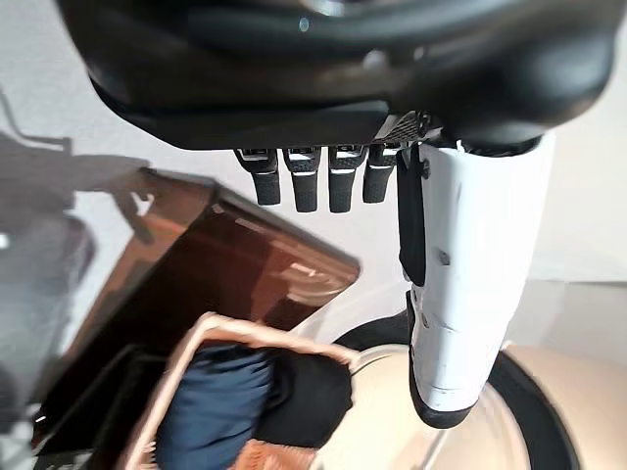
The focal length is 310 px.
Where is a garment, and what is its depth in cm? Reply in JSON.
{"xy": [308, 405], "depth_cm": 33.7}
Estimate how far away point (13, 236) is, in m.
0.43
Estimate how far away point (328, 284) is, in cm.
46.6
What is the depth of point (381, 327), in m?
0.55
